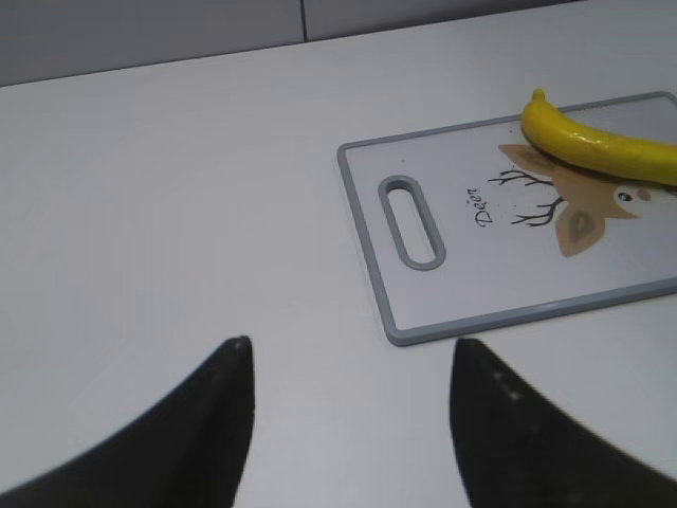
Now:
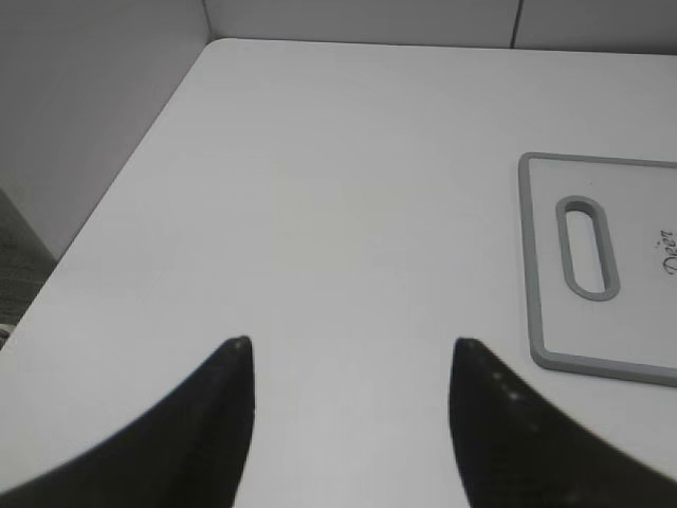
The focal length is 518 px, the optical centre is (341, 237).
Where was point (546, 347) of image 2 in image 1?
[397, 327]
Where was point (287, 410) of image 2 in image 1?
hidden
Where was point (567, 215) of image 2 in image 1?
[389, 196]
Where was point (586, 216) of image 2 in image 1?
[405, 192]
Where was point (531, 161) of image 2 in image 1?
[347, 152]
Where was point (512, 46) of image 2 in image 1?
[306, 39]
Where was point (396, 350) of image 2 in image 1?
[263, 375]
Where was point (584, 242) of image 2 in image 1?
[409, 217]
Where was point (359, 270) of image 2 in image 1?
[208, 304]
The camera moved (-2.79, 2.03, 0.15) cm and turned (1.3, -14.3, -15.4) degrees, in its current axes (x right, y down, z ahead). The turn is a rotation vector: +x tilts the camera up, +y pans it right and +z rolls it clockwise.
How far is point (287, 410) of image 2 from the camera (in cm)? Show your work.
Match in image 1: hidden, so can't triangulate
Depth ≈ 35.5 cm
